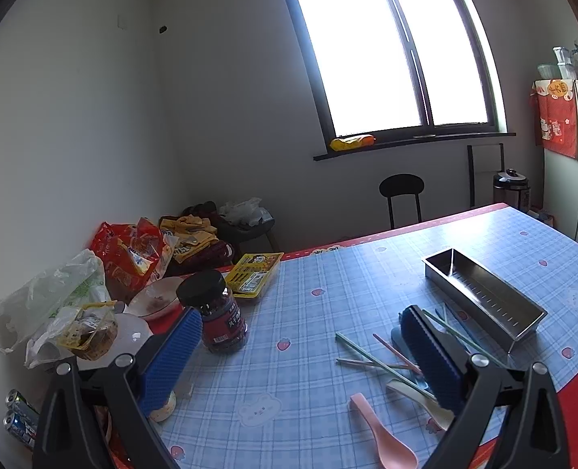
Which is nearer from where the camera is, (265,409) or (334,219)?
(265,409)

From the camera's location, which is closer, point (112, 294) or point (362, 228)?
point (112, 294)

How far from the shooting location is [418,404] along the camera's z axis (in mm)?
234

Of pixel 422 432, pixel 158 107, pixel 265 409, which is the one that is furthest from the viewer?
pixel 158 107

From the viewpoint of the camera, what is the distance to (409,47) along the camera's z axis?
3.743 feet

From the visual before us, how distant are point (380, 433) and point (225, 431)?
0.213m

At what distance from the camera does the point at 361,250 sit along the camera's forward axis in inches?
25.95

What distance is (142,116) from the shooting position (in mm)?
983

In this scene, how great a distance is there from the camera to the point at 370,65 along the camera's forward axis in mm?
1237

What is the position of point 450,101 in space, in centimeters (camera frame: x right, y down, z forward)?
(111.3, -94.5, 128.7)

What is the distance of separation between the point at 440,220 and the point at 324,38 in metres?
1.298

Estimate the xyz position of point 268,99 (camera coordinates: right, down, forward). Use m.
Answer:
(-0.121, -0.751, 1.242)

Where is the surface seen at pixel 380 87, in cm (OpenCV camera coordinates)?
(56.1, -93.4, 129.2)

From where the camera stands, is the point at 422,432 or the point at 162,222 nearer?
the point at 422,432

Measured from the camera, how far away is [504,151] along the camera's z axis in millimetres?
1229

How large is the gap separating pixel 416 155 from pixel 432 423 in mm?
1442

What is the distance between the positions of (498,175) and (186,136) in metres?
1.932

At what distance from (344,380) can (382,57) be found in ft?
5.562

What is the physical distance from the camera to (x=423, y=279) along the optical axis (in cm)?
46.9

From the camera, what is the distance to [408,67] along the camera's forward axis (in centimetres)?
121.6

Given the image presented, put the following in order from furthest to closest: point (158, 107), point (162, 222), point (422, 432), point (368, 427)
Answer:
point (158, 107)
point (162, 222)
point (368, 427)
point (422, 432)

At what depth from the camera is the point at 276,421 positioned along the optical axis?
0.273 metres

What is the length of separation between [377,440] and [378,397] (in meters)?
0.073
